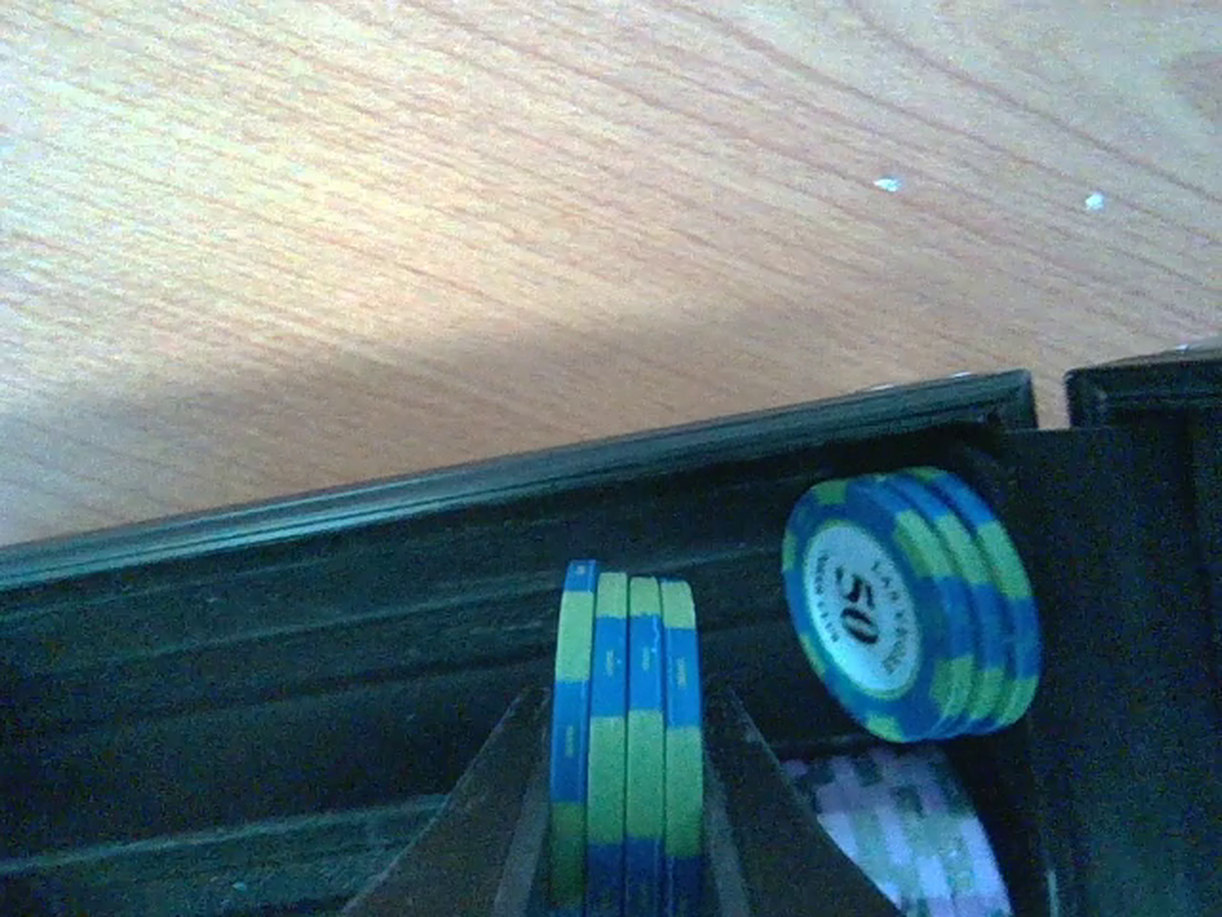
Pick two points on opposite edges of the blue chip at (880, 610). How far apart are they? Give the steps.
Real span ≈ 3.9 cm
Opposite edges: (831, 482), (929, 737)
Apparent span = sqrt((929 - 831)^2 + (737 - 482)^2) = 273 px
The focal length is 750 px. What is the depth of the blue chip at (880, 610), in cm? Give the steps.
Distance from the camera = focal length * real span / apparent span = 750 * 3.9 / 273 = 10.7 cm
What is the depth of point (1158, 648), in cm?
9.5
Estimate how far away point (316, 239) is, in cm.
13.8
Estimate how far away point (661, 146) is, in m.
0.133
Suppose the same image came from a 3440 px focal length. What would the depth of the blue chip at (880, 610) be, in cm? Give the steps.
Distance from the camera = focal length * real span / apparent span = 3440 * 3.9 / 273 = 49.1 cm
